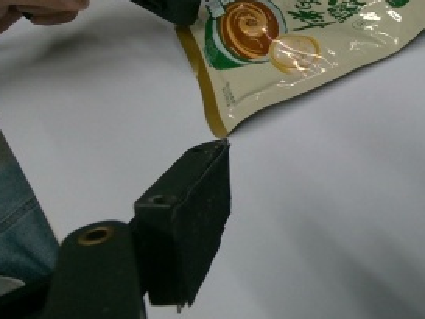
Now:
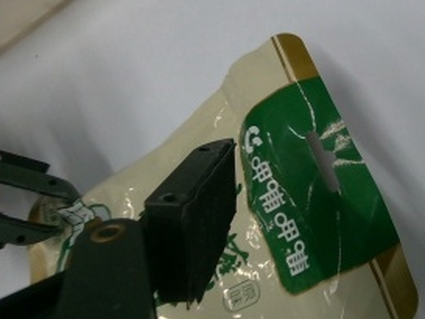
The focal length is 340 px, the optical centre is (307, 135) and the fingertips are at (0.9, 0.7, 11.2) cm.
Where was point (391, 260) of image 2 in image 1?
out of view
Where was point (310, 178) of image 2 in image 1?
out of view
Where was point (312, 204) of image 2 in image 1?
out of view
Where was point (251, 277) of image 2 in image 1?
[369, 17]
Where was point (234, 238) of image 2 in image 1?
out of view
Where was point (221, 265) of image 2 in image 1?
[346, 12]
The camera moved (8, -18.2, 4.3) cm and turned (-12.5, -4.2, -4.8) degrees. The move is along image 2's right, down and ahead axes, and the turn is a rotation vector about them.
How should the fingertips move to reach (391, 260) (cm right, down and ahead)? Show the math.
In image 1: out of view, so can't triangulate
Depth by eye ≈ 12.5 cm
Right of the camera = (x - centre x) × depth / focal length = (391 - 307) × 12.5 / 340 = 3.1 cm
Down from the camera = (y - centre y) × depth / focal length = (260 - 135) × 12.5 / 340 = 4.6 cm
From the fingertips = (right, down, depth) - fingertips = (3.1, 4.6, 12.5) - (0.9, 0.7, 11.2) = (2.2, 3.9, 1.3) cm
Would the fingertips close on that exact spot? no
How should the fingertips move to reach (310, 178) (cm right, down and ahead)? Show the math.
In image 1: out of view, so can't triangulate
Depth by eye ≈ 13.2 cm
Right of the camera = (x - centre x) × depth / focal length = (310 - 307) × 13.2 / 340 = 0.1 cm
Down from the camera = (y - centre y) × depth / focal length = (178 - 135) × 13.2 / 340 = 1.7 cm
From the fingertips = (right, down, depth) - fingertips = (0.1, 1.7, 13.2) - (0.9, 0.7, 11.2) = (-0.8, 1.0, 2.0) cm
Would the fingertips close on that exact spot? no
